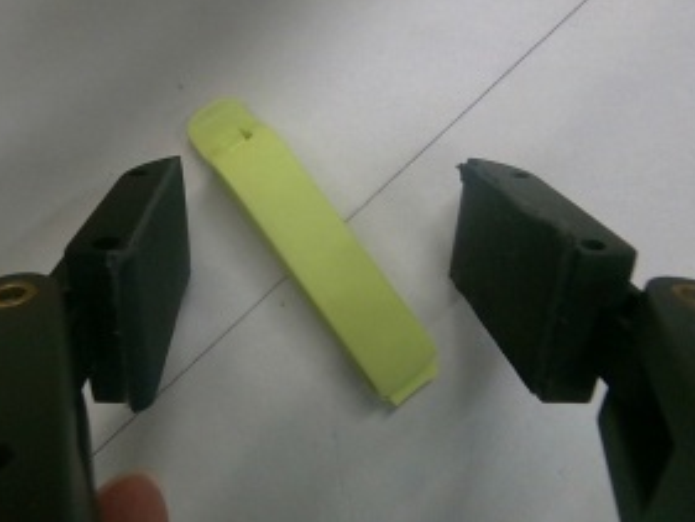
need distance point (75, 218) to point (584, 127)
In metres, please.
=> About 0.11m, straight-line.
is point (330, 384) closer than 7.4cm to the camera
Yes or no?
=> No.
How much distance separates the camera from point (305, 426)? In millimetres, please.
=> Looks like 101mm.
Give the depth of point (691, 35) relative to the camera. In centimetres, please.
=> 13cm or so.
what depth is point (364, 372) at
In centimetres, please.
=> 10cm from the camera.
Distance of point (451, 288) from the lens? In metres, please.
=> The depth is 0.11m.
